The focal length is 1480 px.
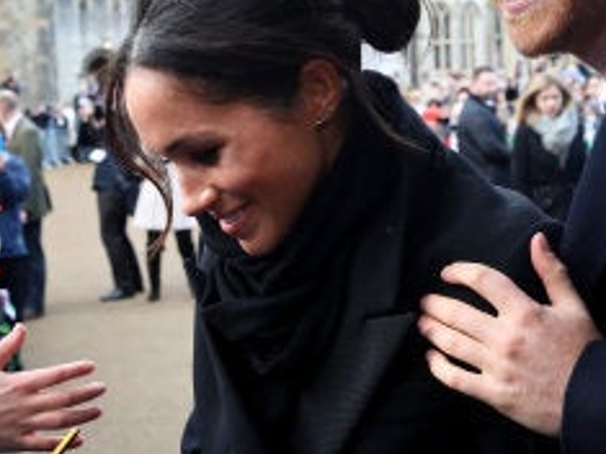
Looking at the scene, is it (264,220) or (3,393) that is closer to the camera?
(264,220)

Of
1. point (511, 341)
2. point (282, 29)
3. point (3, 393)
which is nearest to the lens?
point (511, 341)

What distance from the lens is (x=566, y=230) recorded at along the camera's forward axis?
1.87 meters

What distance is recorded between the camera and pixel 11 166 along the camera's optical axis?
37.4 ft

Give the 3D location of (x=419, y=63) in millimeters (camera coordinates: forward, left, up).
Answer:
(41084, -3234, 4559)

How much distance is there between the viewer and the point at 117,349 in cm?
1092

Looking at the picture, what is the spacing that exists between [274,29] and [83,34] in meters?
38.3

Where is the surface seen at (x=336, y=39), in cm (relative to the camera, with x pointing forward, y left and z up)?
(212, -5, 27)

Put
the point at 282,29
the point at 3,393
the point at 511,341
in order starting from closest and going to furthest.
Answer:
the point at 511,341 → the point at 282,29 → the point at 3,393

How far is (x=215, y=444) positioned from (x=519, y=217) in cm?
58

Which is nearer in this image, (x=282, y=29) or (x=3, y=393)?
(x=282, y=29)

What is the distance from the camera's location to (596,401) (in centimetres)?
166

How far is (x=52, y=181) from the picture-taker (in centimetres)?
2869

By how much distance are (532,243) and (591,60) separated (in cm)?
33

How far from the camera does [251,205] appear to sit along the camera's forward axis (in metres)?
2.08

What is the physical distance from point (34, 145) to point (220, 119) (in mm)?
12474

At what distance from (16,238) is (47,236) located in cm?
850

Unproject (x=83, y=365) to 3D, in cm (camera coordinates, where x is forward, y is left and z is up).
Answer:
(257, 38, -24)

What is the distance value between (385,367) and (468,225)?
23cm

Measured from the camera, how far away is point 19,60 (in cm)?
3704

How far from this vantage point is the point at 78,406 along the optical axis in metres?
2.56

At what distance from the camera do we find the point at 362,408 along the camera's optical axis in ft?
6.52
